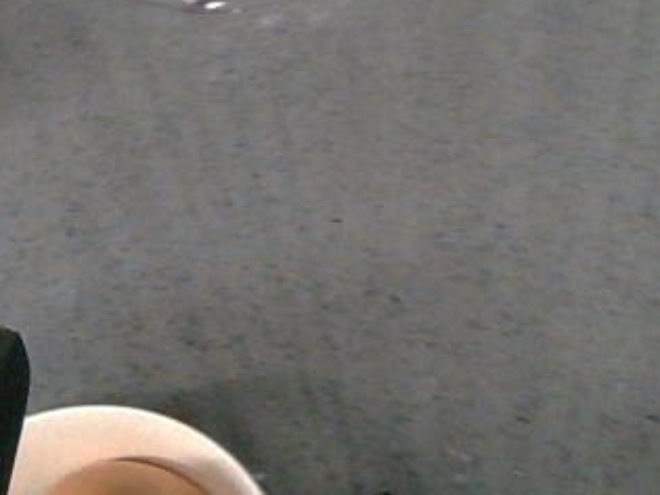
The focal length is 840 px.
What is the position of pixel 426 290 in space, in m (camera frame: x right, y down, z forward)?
(0.033, 0.015, 0.298)

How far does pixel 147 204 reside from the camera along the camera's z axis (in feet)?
1.12

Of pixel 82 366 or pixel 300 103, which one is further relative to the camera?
pixel 300 103

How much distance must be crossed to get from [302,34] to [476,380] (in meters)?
0.20

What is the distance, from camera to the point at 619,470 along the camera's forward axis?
0.25 m

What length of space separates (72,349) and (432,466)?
0.13 metres

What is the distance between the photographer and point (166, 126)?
370 mm

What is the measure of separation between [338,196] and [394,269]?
0.142 feet

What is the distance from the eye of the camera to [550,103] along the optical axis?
0.35 m

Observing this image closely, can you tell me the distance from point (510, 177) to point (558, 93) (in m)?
0.05

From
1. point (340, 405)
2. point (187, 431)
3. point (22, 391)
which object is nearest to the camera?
point (22, 391)

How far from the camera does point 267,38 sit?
0.40m

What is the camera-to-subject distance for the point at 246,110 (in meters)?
0.37

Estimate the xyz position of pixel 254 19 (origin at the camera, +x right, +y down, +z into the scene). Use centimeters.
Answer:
(-3.8, -11.6, 41.5)

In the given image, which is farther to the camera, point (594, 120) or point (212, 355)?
point (594, 120)

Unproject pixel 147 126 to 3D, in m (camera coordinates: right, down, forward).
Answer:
(-0.083, -0.055, 0.372)

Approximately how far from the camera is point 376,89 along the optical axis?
370 millimetres

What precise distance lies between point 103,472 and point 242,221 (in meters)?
0.13

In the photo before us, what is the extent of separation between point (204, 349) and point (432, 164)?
0.12 meters

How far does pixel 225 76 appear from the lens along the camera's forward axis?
15.27 inches

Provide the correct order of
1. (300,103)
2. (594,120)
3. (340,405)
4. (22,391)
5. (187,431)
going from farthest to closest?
(300,103)
(594,120)
(340,405)
(187,431)
(22,391)

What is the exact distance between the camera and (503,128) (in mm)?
345

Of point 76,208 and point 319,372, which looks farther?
point 76,208
